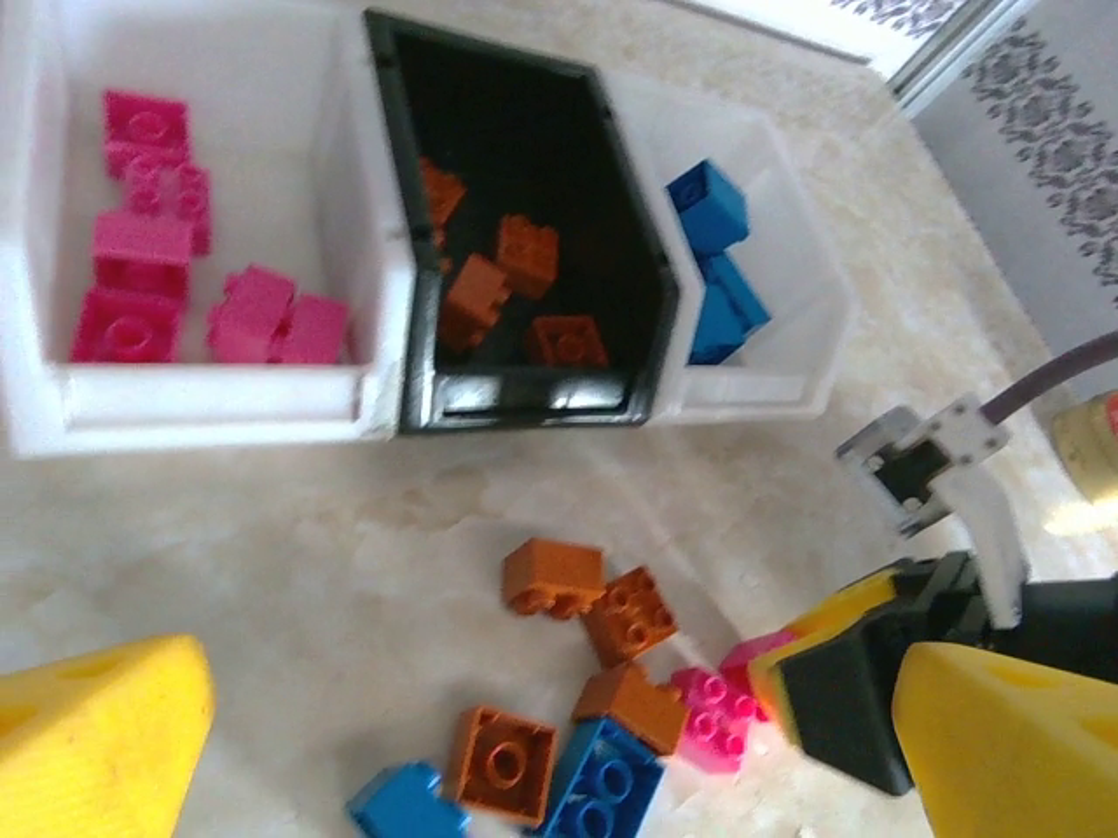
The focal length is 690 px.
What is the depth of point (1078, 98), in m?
0.65
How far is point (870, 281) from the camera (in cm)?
52.9
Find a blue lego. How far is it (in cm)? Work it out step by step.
Position in the image: (607, 776)
Opposite edges: (555, 771), (644, 810)
Size in the image = sqrt((644 - 555)**2 + (810 - 771)**2) = 97 px
Real size ~ 3.6 cm
Depth = focal length * real size / size in the image = 690 * 3.6 / 97 = 25.6 cm
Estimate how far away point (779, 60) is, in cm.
64.0
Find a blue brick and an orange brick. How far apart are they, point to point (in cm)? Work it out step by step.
Blue brick: pixel (708, 201), depth ~ 37.0 cm
Orange brick: pixel (502, 758), depth ~ 23.9 cm
Gap across the image ~ 25.8 cm
Depth gap = 37.0 - 23.9 = 13.1 cm
Straight-line distance = sqrt(gap across the image**2 + depth gap**2) = sqrt(25.8**2 + 13.1**2) = 28.9 cm
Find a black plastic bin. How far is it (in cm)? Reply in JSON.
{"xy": [514, 121], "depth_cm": 35.4}
